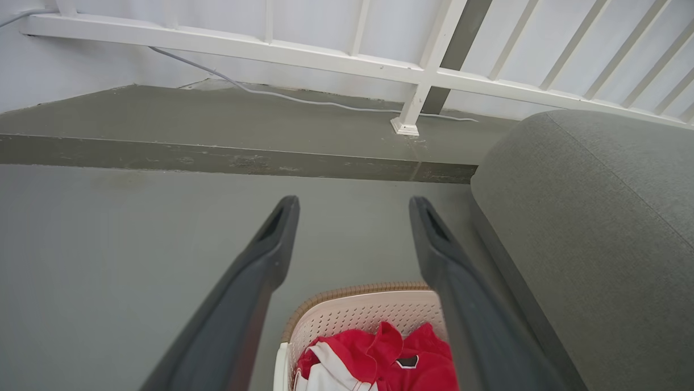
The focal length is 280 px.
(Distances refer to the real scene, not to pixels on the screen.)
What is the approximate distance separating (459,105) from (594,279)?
2.545 ft

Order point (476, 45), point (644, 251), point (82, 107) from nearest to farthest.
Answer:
point (644, 251) → point (82, 107) → point (476, 45)

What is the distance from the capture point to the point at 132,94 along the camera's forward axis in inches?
25.78

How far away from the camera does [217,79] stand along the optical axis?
78.0 centimetres

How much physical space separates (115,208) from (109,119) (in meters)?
0.21

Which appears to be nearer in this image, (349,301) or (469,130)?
(349,301)

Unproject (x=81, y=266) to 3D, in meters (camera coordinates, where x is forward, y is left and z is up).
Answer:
(0.432, 0.432, -0.115)

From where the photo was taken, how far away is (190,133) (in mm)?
603

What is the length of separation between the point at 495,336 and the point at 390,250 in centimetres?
54.4

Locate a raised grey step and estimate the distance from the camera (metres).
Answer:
(208, 156), 0.600 metres

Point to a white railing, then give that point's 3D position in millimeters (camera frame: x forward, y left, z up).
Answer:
(430, 73), at (692, -209, 306)

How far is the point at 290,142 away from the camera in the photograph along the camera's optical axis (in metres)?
0.66

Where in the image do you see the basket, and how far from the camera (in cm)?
(356, 303), 38.4 cm

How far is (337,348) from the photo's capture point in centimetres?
40.0

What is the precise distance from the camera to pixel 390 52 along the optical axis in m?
0.88

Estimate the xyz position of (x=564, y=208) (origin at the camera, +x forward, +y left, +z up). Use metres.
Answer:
(0.419, -0.330, -0.019)

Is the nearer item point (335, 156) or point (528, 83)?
point (335, 156)

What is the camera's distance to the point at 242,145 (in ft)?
2.00

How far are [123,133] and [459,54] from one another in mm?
923

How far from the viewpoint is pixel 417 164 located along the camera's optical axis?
2.381ft
